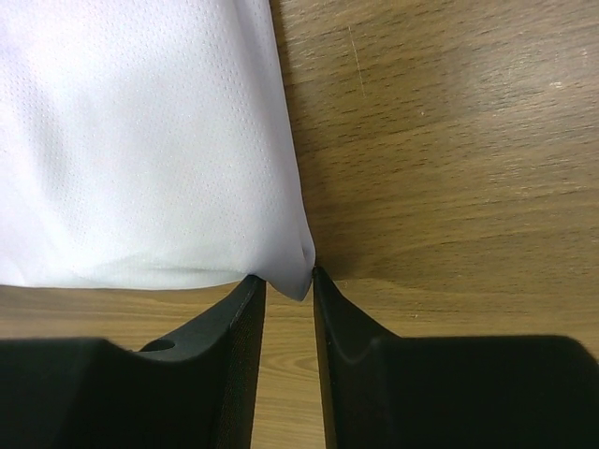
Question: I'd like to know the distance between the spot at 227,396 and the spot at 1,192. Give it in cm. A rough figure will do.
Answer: 13 centimetres.

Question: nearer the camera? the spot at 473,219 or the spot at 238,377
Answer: The spot at 238,377.

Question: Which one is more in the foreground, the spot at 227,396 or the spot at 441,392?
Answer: The spot at 441,392.

